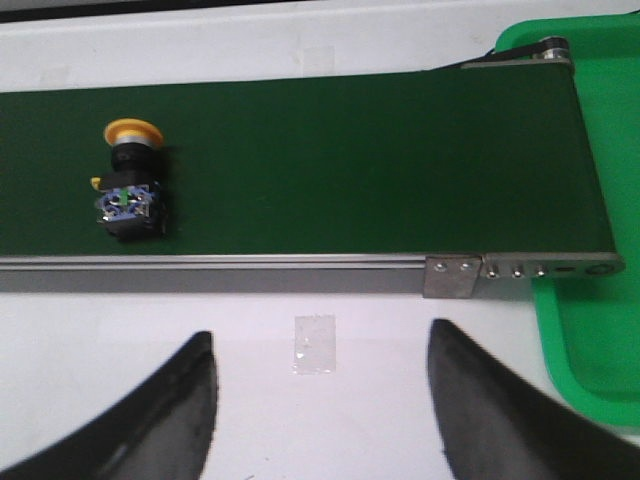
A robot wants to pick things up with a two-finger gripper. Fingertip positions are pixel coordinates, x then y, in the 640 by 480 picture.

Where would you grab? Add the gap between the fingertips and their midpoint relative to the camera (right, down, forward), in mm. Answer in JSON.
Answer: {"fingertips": [[96, 191], [177, 182]], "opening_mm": 59, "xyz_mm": [-127, -29, 348]}

